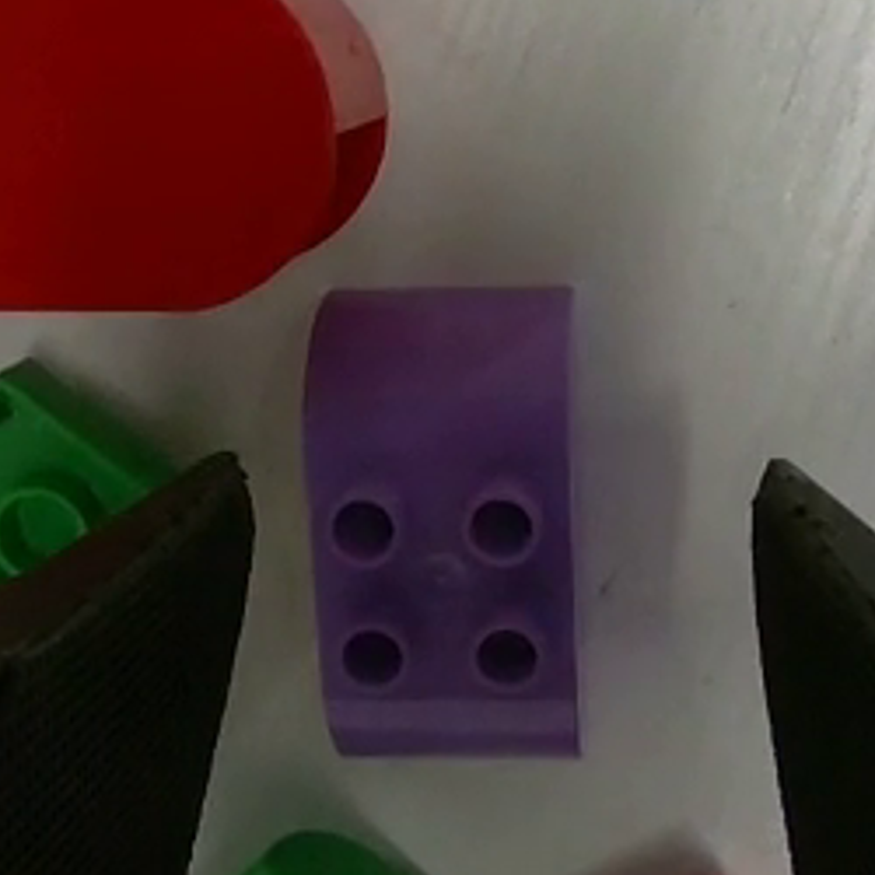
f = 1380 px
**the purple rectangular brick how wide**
2.9 centimetres

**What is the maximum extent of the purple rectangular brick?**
5.7 centimetres

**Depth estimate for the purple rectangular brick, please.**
15.6 centimetres

